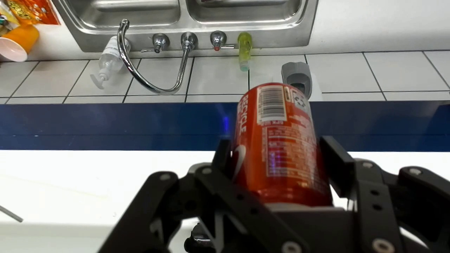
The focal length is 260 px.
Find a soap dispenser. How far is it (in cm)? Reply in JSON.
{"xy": [297, 74], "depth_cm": 69.0}
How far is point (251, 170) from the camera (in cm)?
13.1
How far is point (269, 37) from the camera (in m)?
0.881
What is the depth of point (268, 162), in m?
0.130
